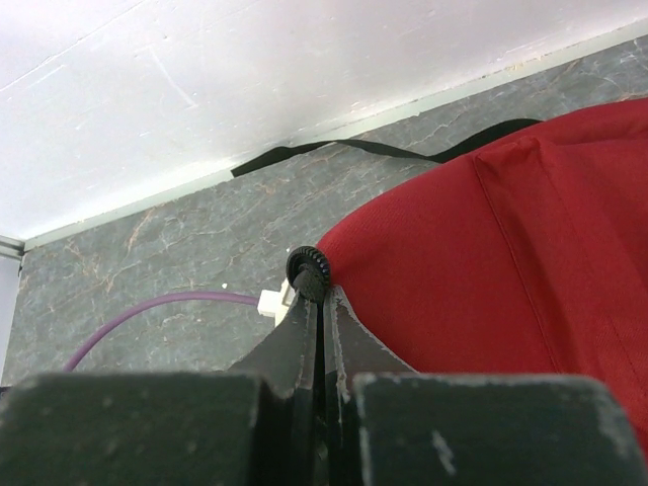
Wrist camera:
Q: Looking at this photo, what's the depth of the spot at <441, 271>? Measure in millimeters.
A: 323
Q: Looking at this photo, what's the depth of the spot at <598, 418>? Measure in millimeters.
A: 32
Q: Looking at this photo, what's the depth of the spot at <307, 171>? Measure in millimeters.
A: 544
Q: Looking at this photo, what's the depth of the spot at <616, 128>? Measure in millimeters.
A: 347
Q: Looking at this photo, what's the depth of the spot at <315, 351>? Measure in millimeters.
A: 91
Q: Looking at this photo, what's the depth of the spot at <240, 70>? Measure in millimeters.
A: 465
